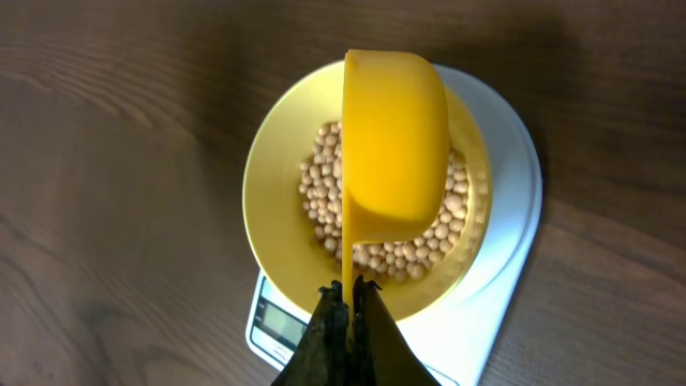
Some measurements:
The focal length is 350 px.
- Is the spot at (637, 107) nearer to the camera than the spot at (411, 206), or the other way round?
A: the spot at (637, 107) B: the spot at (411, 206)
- B
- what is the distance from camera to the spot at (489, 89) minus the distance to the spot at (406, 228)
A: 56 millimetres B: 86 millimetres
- B
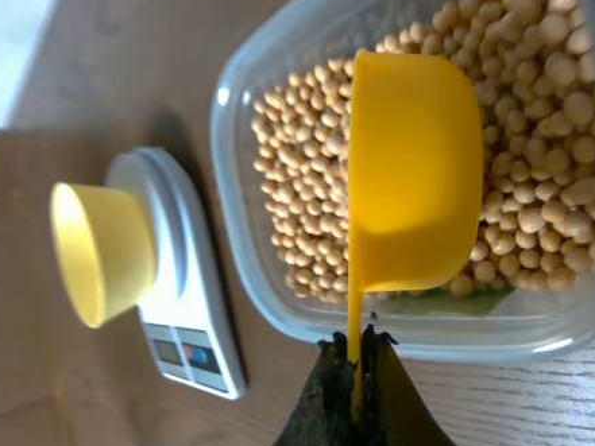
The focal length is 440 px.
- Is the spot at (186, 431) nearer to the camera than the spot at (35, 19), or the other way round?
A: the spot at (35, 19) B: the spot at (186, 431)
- B
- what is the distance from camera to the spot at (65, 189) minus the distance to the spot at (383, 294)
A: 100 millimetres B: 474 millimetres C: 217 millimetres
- C
